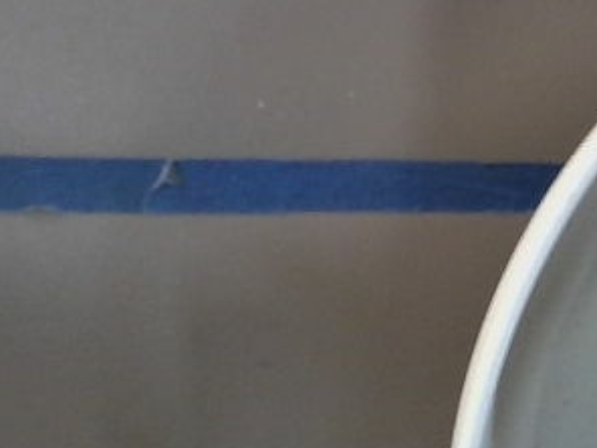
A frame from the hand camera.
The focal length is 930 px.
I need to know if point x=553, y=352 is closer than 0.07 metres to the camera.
nope
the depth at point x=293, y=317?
about 0.190 metres
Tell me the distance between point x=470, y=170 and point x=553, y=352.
about 0.041 metres
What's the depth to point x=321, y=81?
about 0.179 metres
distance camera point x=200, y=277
about 0.186 metres
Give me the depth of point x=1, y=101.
about 0.174 metres
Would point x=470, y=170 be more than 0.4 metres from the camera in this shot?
nope
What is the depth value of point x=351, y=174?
about 0.184 metres
